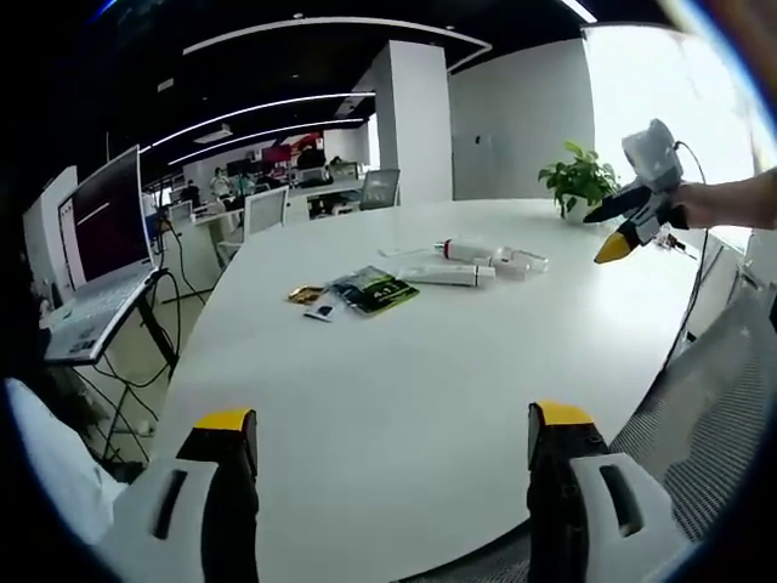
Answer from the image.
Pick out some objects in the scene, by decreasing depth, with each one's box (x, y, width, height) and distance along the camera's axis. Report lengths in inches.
1. white office chair: [296, 166, 33, 19], 131.5 in
2. gray mesh chair: [359, 169, 40, 41], 86.2 in
3. white office chair: [217, 187, 72, 79], 63.0 in
4. gray mesh chair: [244, 187, 45, 50], 62.7 in
5. green potted plant: [538, 141, 81, 82], 29.8 in
6. white tube: [435, 238, 63, 26], 21.6 in
7. white tube: [397, 265, 100, 22], 18.2 in

